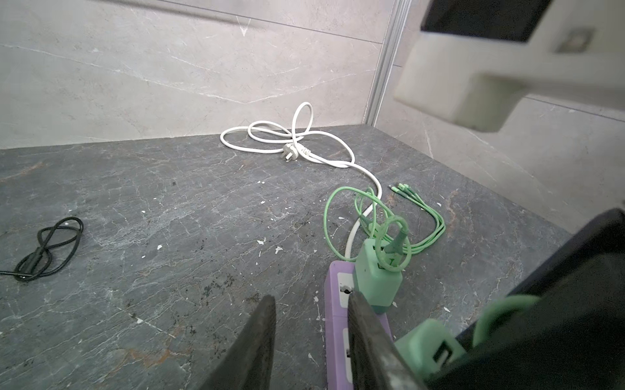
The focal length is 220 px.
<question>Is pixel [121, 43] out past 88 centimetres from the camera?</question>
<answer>No.</answer>
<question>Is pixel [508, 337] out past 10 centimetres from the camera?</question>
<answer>No.</answer>
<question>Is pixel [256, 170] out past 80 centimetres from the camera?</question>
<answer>No.</answer>
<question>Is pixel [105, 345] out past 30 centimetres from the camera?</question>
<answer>No.</answer>
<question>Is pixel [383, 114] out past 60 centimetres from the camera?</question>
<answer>Yes.</answer>
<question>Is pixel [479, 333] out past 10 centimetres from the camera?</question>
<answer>No.</answer>
